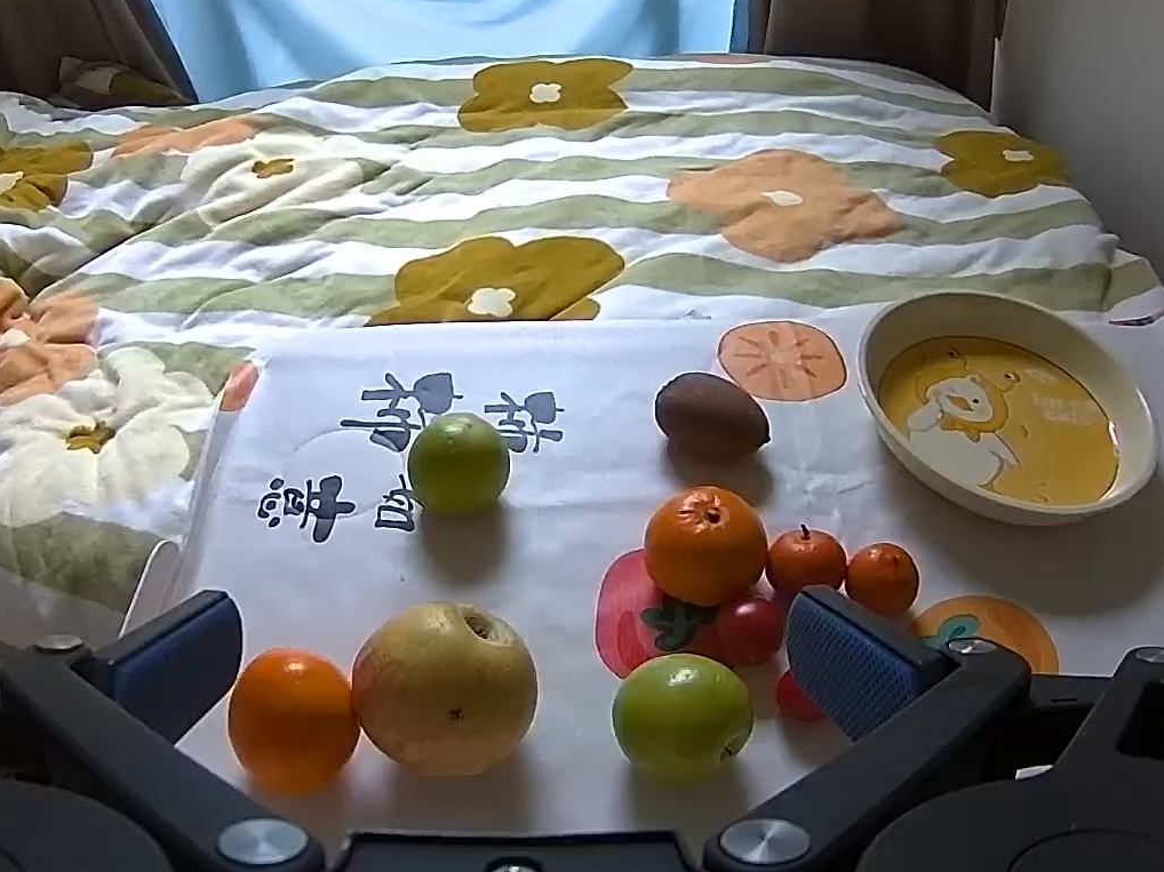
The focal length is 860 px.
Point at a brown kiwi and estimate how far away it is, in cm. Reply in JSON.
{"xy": [710, 414], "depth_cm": 44.9}
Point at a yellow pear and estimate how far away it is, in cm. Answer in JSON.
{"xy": [444, 687], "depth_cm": 29.8}
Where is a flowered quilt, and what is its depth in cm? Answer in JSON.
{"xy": [413, 207], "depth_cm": 109.7}
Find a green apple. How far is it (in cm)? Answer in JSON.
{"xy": [683, 714], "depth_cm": 30.3}
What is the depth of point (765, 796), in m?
0.315
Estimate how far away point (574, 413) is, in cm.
49.9
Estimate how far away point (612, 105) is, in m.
1.255
